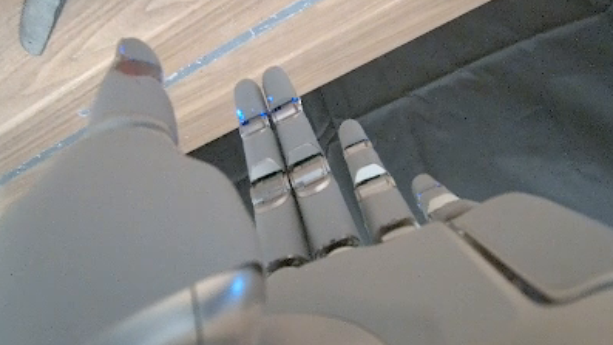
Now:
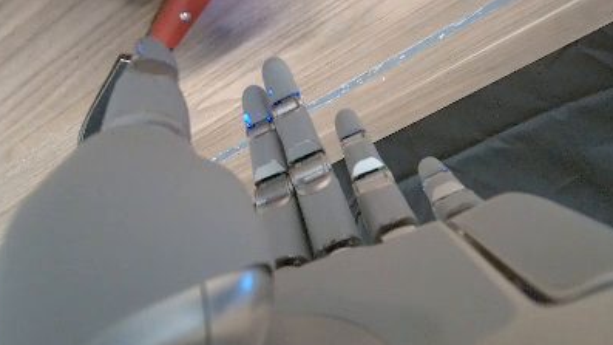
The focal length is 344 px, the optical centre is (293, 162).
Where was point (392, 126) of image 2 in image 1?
[364, 54]
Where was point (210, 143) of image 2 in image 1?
[166, 55]
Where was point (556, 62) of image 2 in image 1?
out of view
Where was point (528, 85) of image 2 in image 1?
[502, 15]
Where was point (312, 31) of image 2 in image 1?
out of view
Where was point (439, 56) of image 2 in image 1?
out of view
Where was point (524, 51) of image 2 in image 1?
out of view
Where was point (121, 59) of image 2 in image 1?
out of view
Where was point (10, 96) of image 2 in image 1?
out of view
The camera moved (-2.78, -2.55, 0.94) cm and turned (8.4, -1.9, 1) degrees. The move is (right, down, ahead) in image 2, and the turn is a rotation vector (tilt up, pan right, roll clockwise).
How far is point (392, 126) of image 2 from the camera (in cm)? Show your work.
Match in image 1: (364, 54)
Lens distortion: small, but non-square pixels can throw off triangulation
Estimated depth ≈ 53.1 cm
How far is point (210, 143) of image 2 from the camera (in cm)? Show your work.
Match in image 1: (166, 55)
Lens distortion: small, but non-square pixels can throw off triangulation
Estimated depth ≈ 31.4 cm
